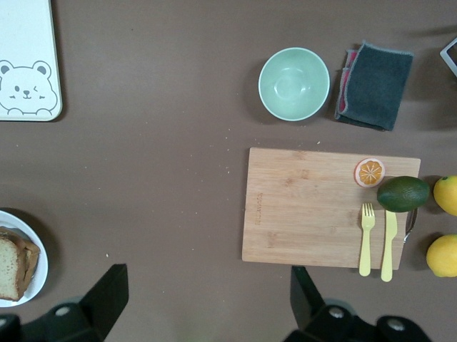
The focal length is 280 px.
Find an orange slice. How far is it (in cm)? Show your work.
Location: (370, 170)
Edges: (354, 172), (385, 172)
Span in the image = 385 - 354 = 31 px
Actual span ~ 5.9 cm
Distance = focal length * actual span / span in the image = 280 * 5.9 / 31 = 53.3 cm
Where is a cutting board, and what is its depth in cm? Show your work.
Location: (305, 199)
Edges: (327, 266), (334, 153)
Span in the image = sqrt((334 - 327)**2 + (266 - 153)**2) = 113 px
Actual span ~ 23.6 cm
Distance = focal length * actual span / span in the image = 280 * 23.6 / 113 = 58.5 cm
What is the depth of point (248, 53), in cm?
50.3
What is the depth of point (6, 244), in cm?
53.0
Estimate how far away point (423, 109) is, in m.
0.512
